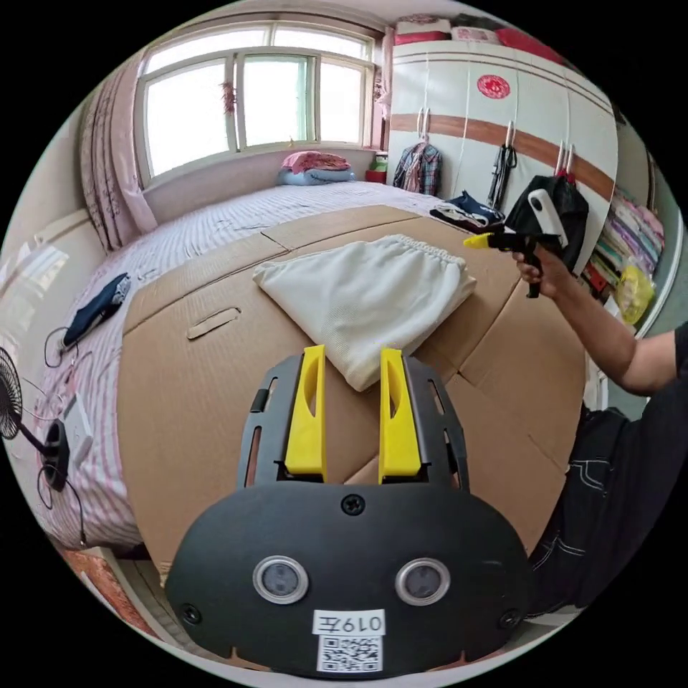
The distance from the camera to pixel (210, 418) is 280mm.
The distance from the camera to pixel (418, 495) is 49mm.
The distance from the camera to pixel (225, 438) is 261mm.
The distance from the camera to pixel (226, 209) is 1416mm.
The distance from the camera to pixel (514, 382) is 317mm.
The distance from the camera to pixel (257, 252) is 651mm.
